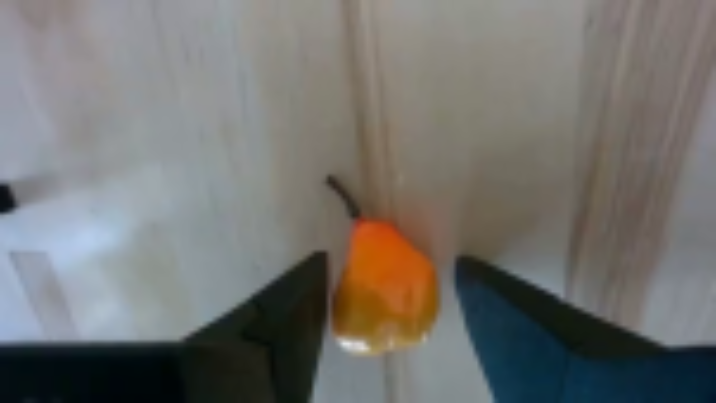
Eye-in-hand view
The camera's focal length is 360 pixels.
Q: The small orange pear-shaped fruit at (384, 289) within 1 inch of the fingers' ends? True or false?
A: true
